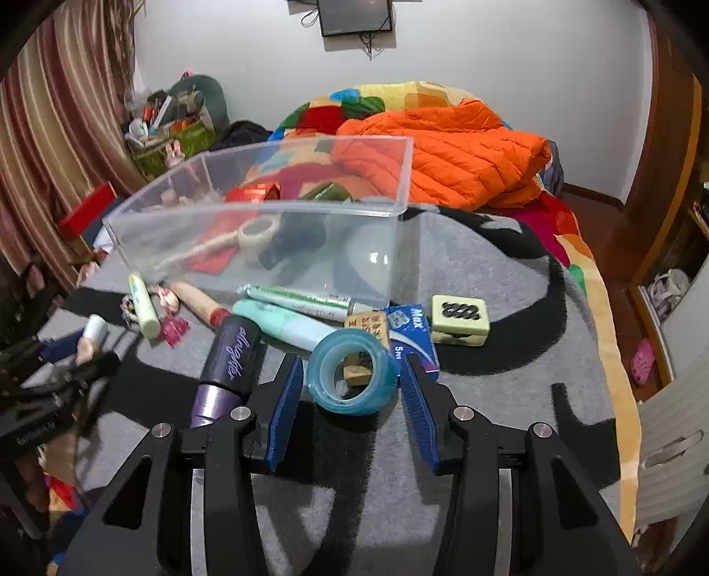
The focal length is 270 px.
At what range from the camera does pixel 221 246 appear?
0.530ft

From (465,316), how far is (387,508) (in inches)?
4.28

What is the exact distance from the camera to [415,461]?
105 mm

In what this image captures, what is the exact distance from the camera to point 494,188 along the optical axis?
0.392 m

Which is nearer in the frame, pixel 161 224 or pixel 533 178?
pixel 161 224

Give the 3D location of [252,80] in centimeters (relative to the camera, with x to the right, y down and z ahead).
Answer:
(-62.7, -139.3, 130.3)

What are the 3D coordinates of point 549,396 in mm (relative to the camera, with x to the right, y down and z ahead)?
(112, 57, 115)

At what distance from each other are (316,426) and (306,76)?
1.840 m

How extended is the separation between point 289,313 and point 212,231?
0.235ft

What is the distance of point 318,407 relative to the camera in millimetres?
126

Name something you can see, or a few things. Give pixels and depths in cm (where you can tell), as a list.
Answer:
- purple bottle (231,355): 12.6 cm
- orange jacket (443,155): 42.2 cm
- mint tube (288,326): 14.9 cm
- blue tape roll (352,372): 12.8 cm
- clear plastic bin (266,208)
- blue Max box (412,337): 14.8 cm

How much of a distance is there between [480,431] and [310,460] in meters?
0.078

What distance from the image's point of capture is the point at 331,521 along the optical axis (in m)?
0.085

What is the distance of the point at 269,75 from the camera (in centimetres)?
128.0

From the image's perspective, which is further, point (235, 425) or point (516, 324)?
point (516, 324)

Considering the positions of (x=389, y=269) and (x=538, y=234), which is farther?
(x=538, y=234)

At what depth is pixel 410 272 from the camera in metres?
0.197

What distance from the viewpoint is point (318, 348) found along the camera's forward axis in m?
0.121
